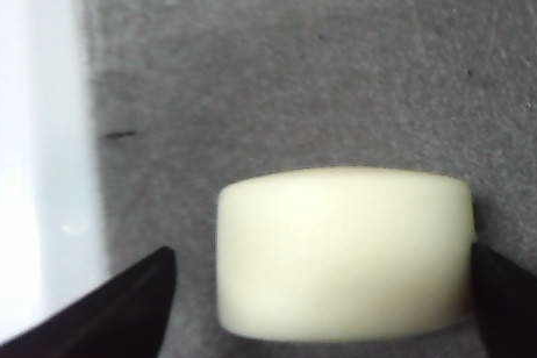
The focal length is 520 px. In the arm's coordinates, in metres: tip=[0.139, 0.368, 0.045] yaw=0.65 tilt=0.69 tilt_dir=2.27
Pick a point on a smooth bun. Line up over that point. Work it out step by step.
Smooth bun: pixel (345, 253)
Going straight down, the gripper lands at: (324, 263)
Gap right in the picture ≈ 0.004 m
Gap up in the picture ≈ 0.001 m
Picture right, in the arm's axes = (cos(yaw), sin(yaw)) = (cos(0.65), sin(0.65)) = (0.796, 0.605)
Picture up, in the arm's axes = (-sin(yaw), cos(yaw)) = (-0.605, 0.796)
Move = gap right * picture right + gap up * picture up = 0.004 * (0.796, 0.605) + 0.001 * (-0.605, 0.796) = (0.003, 0.003) m
Goal = tip + move = (0.139, 0.368) + (0.003, 0.003) = (0.142, 0.371) m
Length of the move = sqrt(0.003^2 + 0.003^2) = 0.004 m
Already lined up (within 0.02 m)? 0.004 < 0.02, so yes
